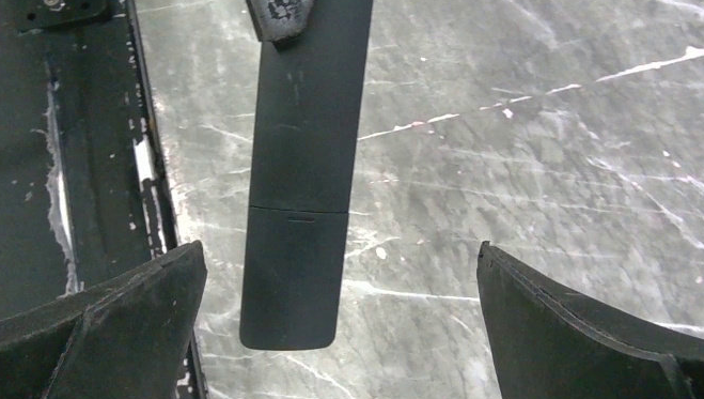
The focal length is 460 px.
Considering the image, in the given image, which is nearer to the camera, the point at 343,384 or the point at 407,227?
the point at 343,384

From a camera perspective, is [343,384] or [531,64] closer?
[343,384]

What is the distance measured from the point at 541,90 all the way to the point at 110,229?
331 millimetres

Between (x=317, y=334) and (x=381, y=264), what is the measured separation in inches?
5.69

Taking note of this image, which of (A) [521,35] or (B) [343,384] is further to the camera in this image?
(A) [521,35]

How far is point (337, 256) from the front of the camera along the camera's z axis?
0.180 metres

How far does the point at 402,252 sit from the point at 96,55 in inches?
10.73

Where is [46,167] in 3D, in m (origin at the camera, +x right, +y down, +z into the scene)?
(-0.216, -0.023, 0.327)

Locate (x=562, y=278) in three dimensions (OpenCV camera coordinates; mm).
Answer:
(147, 55, 322)

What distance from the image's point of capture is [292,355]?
30.8cm

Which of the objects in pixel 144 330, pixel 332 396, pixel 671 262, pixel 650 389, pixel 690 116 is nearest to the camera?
pixel 650 389

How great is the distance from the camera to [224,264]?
12.60 inches

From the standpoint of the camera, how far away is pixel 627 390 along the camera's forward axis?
6.6 centimetres

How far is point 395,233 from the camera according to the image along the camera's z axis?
0.326 meters

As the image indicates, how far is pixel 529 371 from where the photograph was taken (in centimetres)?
10.3

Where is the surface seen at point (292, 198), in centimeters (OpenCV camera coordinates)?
(-2.2, 0.0, 16.8)

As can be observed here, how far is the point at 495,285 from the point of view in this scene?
0.420ft

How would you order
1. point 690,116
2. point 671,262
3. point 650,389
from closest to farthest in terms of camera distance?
1. point 650,389
2. point 671,262
3. point 690,116

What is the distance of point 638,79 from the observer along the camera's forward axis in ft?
1.164

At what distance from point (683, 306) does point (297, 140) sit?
12.20 inches

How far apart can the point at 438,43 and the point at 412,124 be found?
0.071 metres

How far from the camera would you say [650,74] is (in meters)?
0.356
